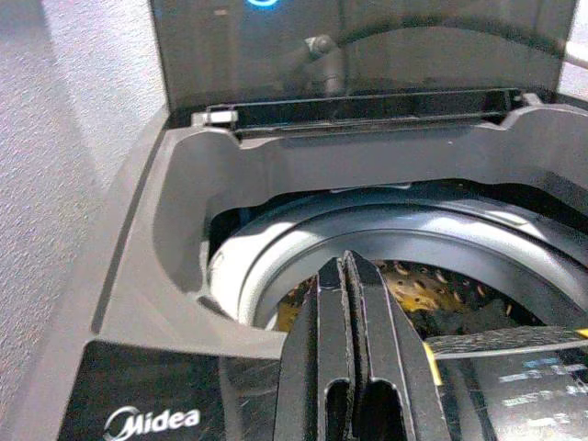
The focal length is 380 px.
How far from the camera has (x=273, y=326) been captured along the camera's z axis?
1.574ft

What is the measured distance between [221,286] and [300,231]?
141 mm

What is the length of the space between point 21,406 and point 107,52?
1.547ft

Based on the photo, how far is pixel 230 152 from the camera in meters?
0.357

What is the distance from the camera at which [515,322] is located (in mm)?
478

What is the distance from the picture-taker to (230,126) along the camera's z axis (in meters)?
0.367

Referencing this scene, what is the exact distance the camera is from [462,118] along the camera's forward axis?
0.407 metres

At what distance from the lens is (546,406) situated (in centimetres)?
13.4

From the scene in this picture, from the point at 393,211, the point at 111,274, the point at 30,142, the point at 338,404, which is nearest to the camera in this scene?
the point at 338,404

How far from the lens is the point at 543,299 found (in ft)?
1.443

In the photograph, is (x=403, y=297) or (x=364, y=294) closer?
(x=364, y=294)

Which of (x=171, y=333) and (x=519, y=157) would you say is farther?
(x=519, y=157)

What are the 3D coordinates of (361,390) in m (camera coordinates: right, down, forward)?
(0.012, 0.031, 0.068)

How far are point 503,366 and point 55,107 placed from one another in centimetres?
51.2

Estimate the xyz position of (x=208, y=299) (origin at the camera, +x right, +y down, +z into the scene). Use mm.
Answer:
(-51, 46, 216)

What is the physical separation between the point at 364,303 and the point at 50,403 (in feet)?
0.401

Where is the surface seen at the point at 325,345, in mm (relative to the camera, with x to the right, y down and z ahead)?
(6, 24, 73)

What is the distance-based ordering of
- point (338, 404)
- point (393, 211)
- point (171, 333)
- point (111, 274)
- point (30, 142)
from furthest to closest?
1. point (393, 211)
2. point (30, 142)
3. point (111, 274)
4. point (171, 333)
5. point (338, 404)

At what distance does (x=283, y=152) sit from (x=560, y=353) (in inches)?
11.41

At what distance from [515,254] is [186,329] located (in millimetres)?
427

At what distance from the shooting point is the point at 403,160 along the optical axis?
412 mm

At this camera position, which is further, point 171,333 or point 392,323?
point 171,333

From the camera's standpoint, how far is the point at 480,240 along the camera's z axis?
478 millimetres
